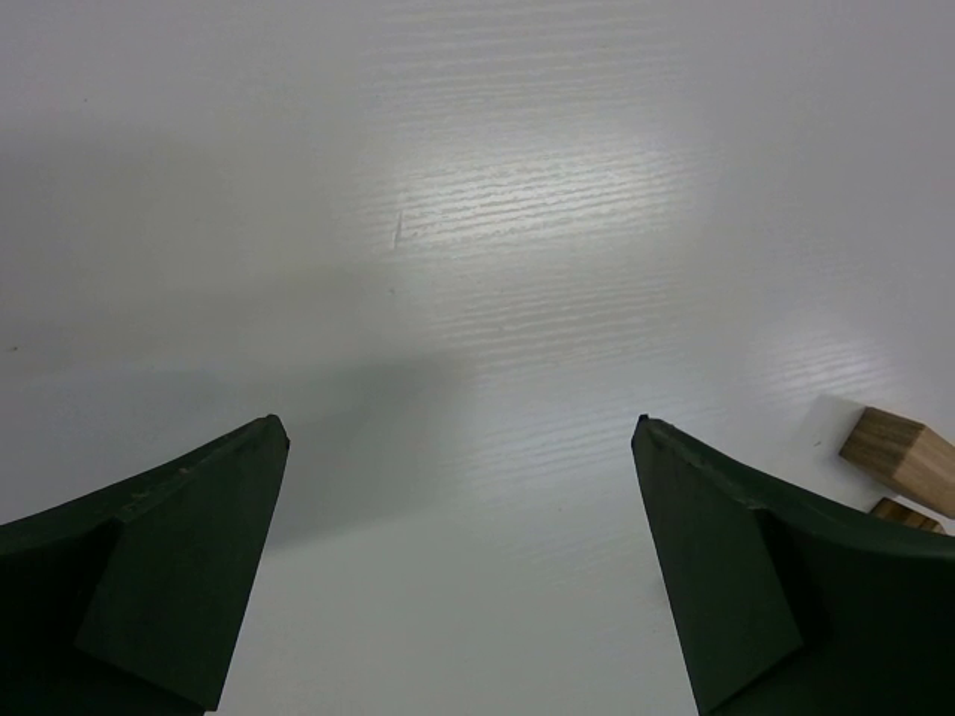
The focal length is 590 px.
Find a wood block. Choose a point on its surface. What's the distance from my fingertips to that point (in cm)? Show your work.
Where the fingertips would meet: pixel (456, 431), depth ≈ 14.9 cm
Wood block: pixel (897, 451), depth ≈ 27.2 cm
Forward = object depth - fingertip depth = 27.2 - 14.9 = 12.3 cm
Right of the fingertips ≈ 20.1 cm
Down from the fingertips ≈ 2.5 cm
Total distance = sqrt(forward^2 + right^2 + down^2) = sqrt(12.3^2 + 20.1^2 + 2.5^2) = 23.7 cm
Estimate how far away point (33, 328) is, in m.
0.18
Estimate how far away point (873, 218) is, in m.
0.27
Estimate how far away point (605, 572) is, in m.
0.27
